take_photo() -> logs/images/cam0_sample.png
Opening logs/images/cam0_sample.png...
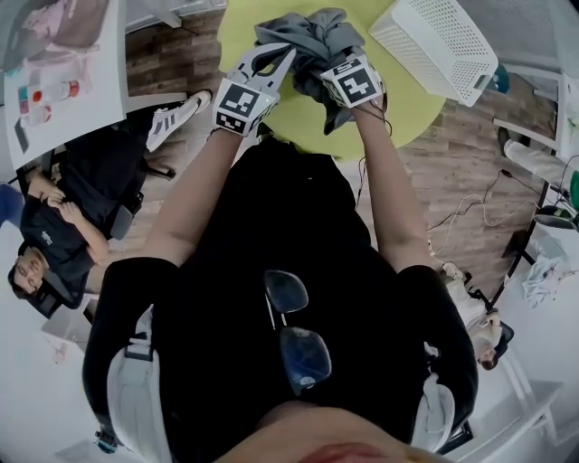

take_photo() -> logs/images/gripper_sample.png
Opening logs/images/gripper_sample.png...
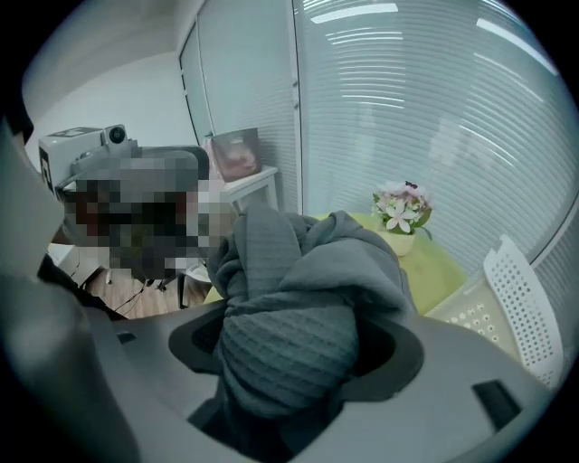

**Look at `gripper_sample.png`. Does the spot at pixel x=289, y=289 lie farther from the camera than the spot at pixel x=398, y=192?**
No

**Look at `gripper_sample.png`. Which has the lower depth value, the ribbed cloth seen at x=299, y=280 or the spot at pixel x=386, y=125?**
The ribbed cloth seen at x=299, y=280

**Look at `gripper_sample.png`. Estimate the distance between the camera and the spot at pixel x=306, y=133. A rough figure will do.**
Roughly 53 cm

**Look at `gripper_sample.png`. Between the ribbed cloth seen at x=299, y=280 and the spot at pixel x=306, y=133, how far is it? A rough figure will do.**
Roughly 66 cm

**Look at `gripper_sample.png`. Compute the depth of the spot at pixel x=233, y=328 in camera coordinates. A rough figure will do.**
Roughly 6 cm

